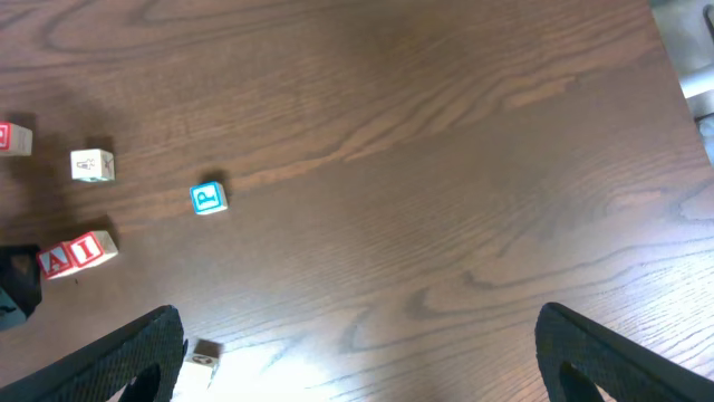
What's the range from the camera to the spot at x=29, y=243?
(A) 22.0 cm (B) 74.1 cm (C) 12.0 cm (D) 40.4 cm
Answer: D
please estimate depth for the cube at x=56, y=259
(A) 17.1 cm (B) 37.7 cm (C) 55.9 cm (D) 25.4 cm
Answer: B
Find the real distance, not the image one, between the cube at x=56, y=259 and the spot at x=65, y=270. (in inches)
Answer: 0.6 in
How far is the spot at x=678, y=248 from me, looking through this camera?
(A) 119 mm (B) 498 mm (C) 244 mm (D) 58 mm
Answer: B
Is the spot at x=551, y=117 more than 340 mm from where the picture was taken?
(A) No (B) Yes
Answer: B
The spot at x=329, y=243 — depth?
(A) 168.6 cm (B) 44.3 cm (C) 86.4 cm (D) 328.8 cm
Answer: B
